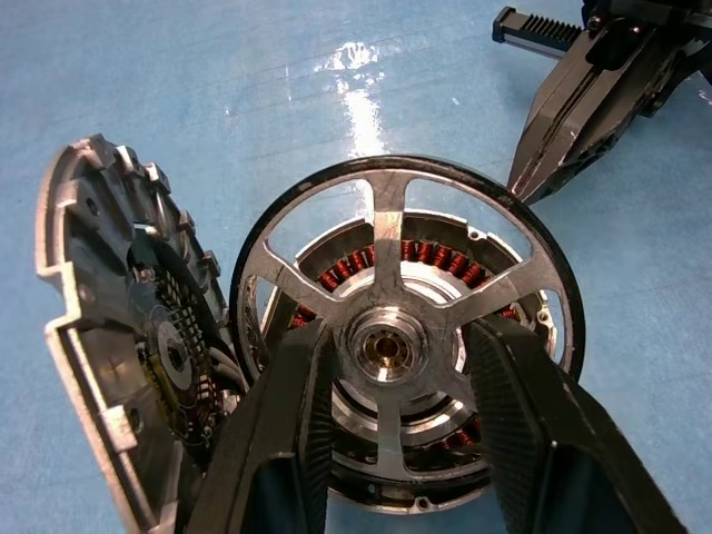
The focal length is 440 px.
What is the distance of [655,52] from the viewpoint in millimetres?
152

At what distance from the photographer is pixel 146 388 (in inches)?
3.36

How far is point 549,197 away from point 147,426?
6.82 inches

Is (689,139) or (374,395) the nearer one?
(374,395)

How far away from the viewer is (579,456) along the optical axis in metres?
0.060

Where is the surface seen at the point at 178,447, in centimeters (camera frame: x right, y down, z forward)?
(-3.7, 3.7, 9.0)

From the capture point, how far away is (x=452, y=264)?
130 millimetres

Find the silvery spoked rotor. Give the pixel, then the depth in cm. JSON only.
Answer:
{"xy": [406, 334], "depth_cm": 9.6}

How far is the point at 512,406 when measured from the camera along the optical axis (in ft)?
0.233

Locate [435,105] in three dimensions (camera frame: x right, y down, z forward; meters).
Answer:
(0.040, -0.082, 0.222)

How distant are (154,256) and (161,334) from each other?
2.0cm

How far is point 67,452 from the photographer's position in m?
0.178

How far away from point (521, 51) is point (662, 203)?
10.6cm

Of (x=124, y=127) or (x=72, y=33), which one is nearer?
(x=124, y=127)

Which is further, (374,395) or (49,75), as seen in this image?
(49,75)

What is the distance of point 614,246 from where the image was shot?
176 millimetres

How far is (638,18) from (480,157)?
0.248 feet

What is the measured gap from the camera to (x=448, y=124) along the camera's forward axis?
216mm
